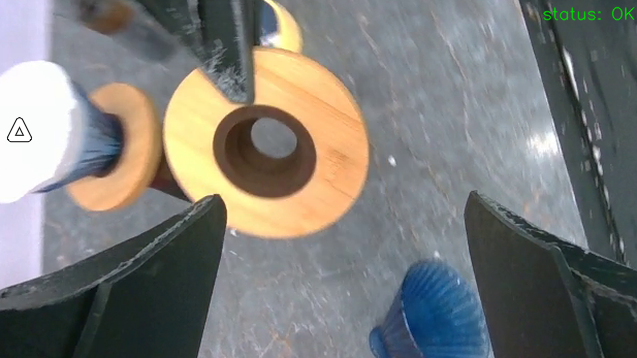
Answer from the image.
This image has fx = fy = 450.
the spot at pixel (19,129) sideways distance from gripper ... left: 25.3 cm
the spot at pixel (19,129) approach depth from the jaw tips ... 14.8 cm
